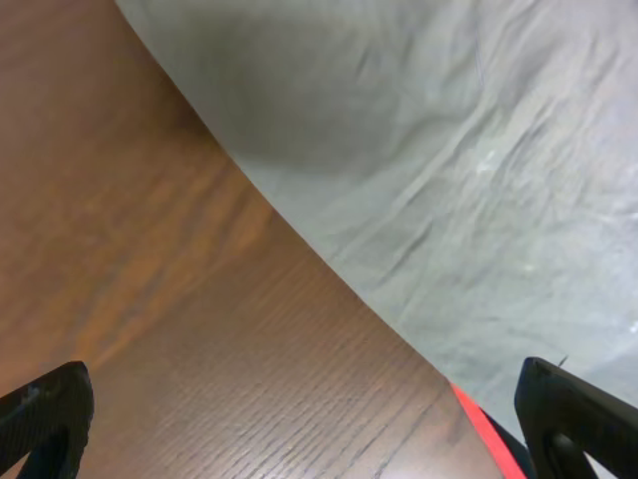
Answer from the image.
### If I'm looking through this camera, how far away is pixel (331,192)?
Around 25.1 cm

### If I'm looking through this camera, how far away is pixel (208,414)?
Around 26.3 cm

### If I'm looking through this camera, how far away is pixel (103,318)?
Around 26.4 cm

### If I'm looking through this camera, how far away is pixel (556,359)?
Around 25.7 cm

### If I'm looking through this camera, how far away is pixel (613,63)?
Around 26.9 cm

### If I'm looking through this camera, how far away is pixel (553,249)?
Around 26.1 cm

